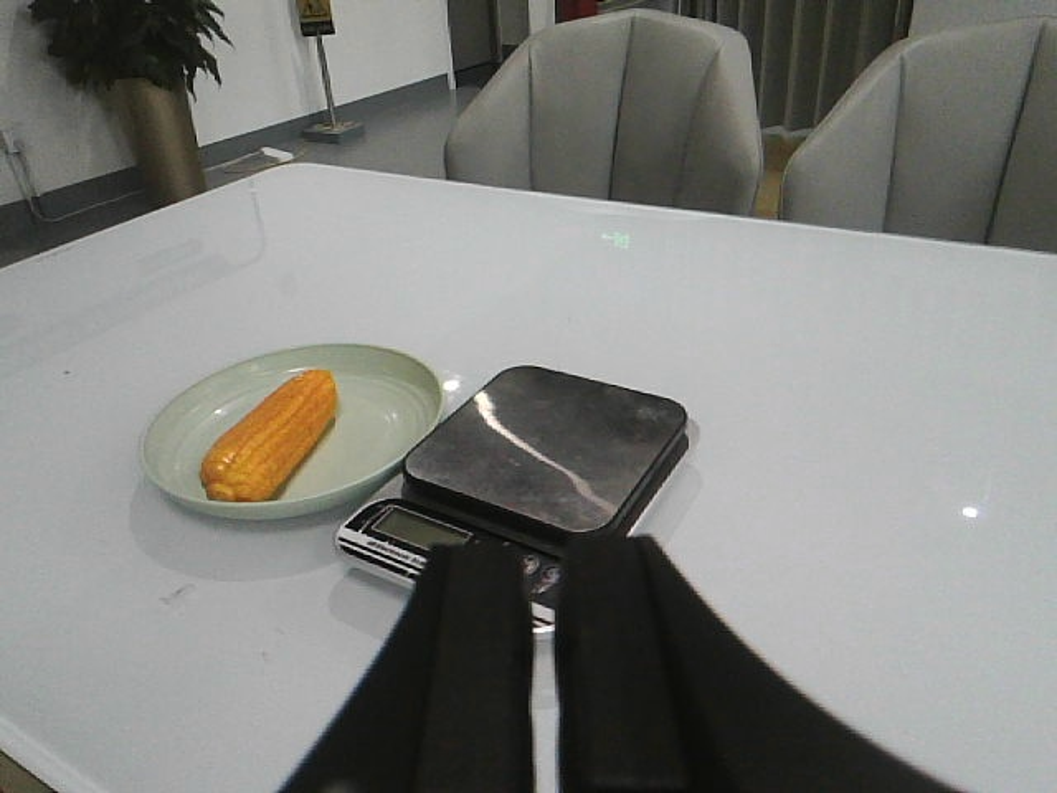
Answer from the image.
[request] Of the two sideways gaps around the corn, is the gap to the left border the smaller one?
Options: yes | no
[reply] yes
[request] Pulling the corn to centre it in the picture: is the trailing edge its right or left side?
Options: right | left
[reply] left
